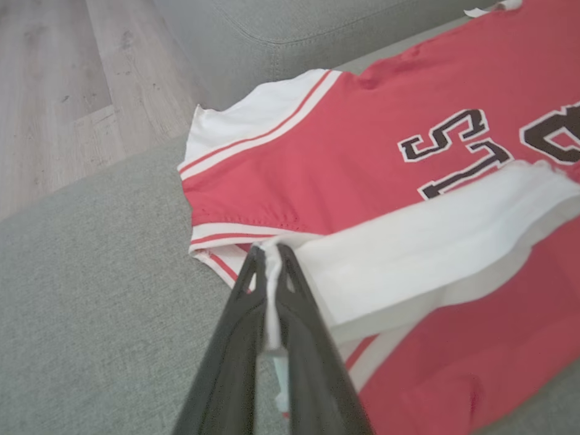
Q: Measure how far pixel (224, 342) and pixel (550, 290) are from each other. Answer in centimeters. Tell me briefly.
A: Roughly 16.1 cm.
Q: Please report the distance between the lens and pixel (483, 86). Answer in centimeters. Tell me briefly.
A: Pixel (483, 86) sits about 23.4 cm away.
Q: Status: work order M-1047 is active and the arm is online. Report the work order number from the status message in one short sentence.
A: The work order number is M-1047.
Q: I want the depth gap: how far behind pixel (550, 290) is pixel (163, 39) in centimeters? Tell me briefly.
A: 93.1 cm farther.
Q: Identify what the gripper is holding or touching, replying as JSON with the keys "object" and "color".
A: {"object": "fabric", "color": "white"}
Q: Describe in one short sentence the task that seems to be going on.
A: The gripper seems to be folding or arranging a red and white jersey on a grey cushioned surface.
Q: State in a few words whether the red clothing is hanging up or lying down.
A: Lying down
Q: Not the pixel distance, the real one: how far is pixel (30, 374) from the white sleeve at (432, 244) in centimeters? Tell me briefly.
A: The distance is about 23.0 cm.
